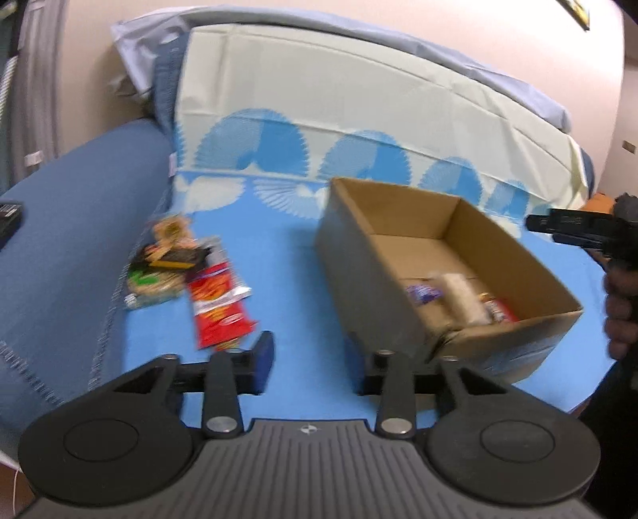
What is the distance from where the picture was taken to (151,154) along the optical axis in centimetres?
46.1

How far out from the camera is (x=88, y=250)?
24.2 centimetres

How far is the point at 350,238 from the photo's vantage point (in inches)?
13.93

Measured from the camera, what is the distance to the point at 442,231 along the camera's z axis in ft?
1.810

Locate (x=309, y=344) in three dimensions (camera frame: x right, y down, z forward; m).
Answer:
(-0.003, 0.092, 0.337)

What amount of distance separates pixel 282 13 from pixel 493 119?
2.273 ft

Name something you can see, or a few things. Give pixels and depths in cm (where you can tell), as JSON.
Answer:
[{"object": "red pack", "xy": [503, 313], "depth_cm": 36.2}, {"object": "purple bar", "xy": [423, 294]}, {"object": "white rice bar", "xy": [463, 298], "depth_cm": 36.3}, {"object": "dark blue blanket", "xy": [72, 224], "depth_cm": 22.3}, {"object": "red packet", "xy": [217, 308], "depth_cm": 33.6}, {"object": "open cardboard box", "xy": [359, 256], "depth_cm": 32.9}]

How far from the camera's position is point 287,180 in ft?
2.257

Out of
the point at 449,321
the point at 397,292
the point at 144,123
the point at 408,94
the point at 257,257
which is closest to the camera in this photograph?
the point at 397,292

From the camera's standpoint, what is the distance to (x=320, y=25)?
55.1cm

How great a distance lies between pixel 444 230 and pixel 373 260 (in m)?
0.332

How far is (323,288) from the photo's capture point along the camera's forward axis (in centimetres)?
42.8

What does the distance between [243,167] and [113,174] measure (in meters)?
0.361

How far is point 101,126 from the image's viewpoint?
674 mm

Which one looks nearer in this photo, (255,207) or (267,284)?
(267,284)

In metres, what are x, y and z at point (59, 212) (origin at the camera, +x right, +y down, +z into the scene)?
(-0.255, -0.054, 0.214)

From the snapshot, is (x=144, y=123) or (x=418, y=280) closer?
(x=418, y=280)

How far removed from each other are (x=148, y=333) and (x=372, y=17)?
3.142 feet
